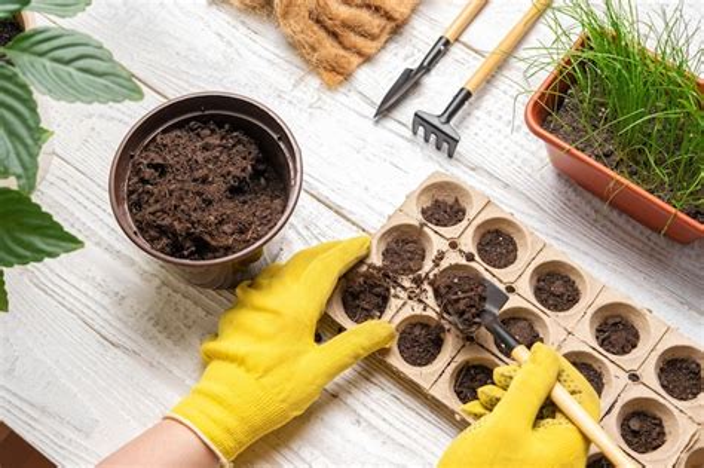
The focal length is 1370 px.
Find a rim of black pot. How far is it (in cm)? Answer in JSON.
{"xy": [235, 256], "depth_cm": 93.7}
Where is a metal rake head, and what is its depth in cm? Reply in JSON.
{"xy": [437, 131], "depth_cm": 104.0}
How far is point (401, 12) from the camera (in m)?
1.087
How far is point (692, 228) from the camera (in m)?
0.963
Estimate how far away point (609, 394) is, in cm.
95.3
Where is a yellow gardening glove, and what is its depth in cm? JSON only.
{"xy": [275, 351], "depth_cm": 94.9}
